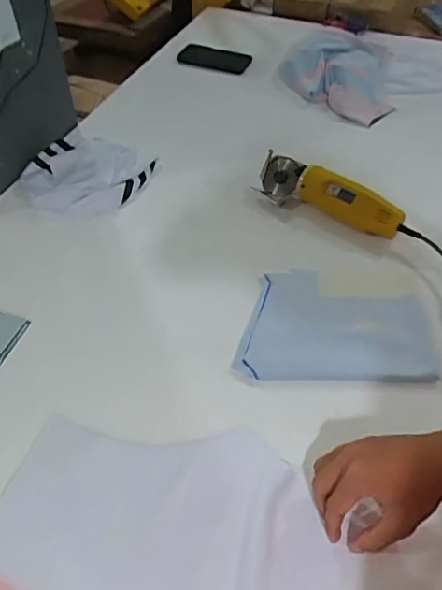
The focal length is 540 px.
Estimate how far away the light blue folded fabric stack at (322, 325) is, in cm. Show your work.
Opposite edges: (233, 359), (439, 361)
Actual span across the line of sight ~ 27.5 cm
Span in the image = sqrt((439 - 233)**2 + (361 - 359)**2) = 206 px
Distance from the camera = focal length * actual span / span in the image = 540 * 27.5 / 206 = 72.1 cm
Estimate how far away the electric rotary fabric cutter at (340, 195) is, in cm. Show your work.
Opposite edges: (260, 171), (405, 220)
Actual span across the line of sight ~ 24.3 cm
Span in the image = sqrt((405 - 260)**2 + (220 - 171)**2) = 153 px
Distance from the camera = focal length * actual span / span in the image = 540 * 24.3 / 153 = 85.8 cm
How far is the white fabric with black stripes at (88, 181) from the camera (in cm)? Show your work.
Opposite edges: (26, 169), (146, 185)
Actual span across the line of sight ~ 21.2 cm
Span in the image = sqrt((146 - 26)**2 + (185 - 169)**2) = 121 px
Distance from the camera = focal length * actual span / span in the image = 540 * 21.2 / 121 = 94.6 cm
